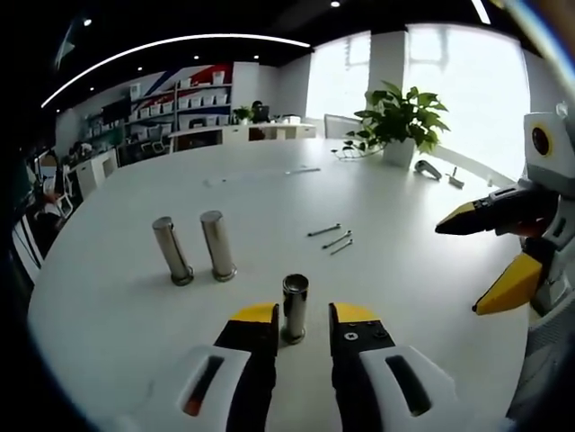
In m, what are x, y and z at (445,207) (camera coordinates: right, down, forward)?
(0.352, -0.031, 0.364)

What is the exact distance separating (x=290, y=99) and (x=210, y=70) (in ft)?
7.963

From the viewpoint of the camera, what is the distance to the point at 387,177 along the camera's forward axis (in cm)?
50.9

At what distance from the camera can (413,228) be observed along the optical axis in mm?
270

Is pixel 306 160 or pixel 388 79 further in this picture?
pixel 388 79

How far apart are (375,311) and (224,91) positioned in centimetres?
549.0

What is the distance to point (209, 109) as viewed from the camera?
3.838 m

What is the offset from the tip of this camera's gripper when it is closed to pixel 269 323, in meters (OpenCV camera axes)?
(-0.017, -0.011, -0.037)

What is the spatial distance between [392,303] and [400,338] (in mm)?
38

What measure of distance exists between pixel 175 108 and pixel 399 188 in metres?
5.110

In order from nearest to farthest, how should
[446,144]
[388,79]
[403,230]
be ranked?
[403,230], [446,144], [388,79]

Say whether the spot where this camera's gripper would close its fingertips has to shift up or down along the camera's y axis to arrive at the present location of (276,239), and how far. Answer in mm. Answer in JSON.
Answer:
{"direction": "up", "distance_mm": 35}

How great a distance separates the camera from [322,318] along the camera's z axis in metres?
0.140

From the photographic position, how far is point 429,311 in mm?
137

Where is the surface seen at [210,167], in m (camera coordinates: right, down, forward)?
(-0.252, -0.147, 0.483)

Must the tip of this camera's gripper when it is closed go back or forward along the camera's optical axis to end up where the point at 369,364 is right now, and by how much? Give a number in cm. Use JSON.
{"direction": "back", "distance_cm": 6.5}

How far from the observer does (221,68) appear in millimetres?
3604

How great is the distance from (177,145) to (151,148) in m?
0.685

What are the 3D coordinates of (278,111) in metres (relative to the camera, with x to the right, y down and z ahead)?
(-0.632, -3.151, 4.864)

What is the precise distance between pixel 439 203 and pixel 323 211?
1.049 feet

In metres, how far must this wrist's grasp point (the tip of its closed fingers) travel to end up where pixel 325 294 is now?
0.050

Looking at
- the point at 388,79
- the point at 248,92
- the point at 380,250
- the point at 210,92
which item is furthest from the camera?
the point at 248,92

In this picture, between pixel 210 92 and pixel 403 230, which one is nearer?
pixel 403 230

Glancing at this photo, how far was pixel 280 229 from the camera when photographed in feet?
0.803

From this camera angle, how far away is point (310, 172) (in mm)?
471

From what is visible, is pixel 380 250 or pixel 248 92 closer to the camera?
pixel 380 250

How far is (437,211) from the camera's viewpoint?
1.115 ft
